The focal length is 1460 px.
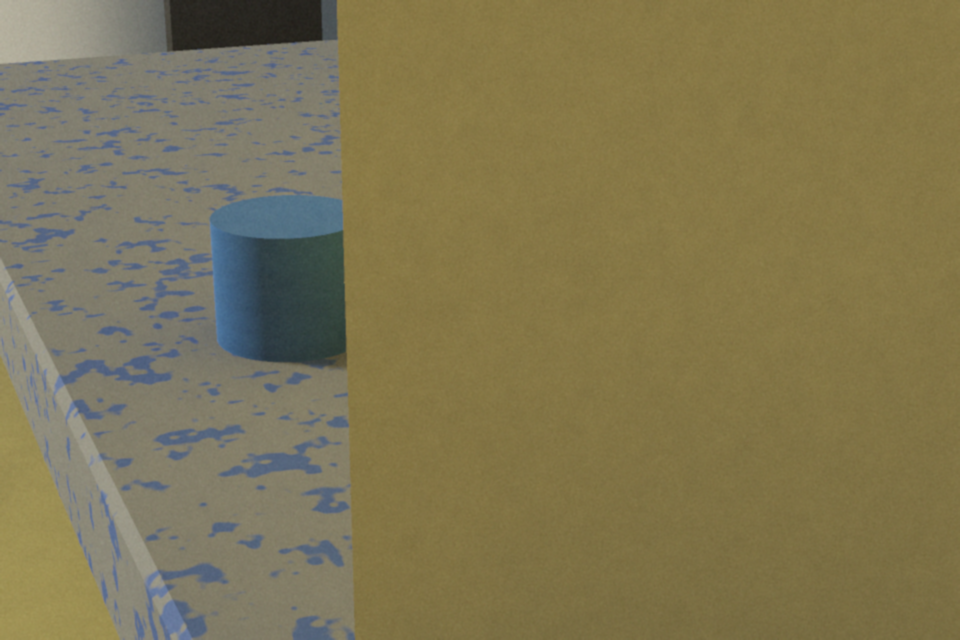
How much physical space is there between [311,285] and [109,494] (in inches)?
2.58

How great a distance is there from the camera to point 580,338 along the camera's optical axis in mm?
161

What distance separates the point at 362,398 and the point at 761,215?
50mm

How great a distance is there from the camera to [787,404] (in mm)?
160

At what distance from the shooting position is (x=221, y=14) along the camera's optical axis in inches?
112.73

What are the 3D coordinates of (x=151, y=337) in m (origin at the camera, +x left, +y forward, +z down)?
(0.069, 0.307, 0.004)

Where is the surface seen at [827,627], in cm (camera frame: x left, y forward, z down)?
(-4.0, 16.9, 3.6)

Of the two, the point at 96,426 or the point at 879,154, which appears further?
the point at 96,426

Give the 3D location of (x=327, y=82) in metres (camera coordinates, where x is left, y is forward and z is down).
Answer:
(0.059, 0.559, -0.091)

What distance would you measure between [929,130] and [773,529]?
0.159ft

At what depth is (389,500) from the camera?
0.172 metres

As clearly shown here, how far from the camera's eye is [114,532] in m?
0.239

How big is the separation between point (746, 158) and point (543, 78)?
2.3 cm

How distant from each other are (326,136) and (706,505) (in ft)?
1.081

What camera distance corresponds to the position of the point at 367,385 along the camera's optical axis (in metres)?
0.168

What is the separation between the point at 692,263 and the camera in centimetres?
15.6

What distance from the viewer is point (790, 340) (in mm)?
158

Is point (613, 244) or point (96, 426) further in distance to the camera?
point (96, 426)

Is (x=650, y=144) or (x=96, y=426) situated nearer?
(x=650, y=144)

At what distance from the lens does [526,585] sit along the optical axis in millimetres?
173

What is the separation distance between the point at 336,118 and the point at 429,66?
353 millimetres
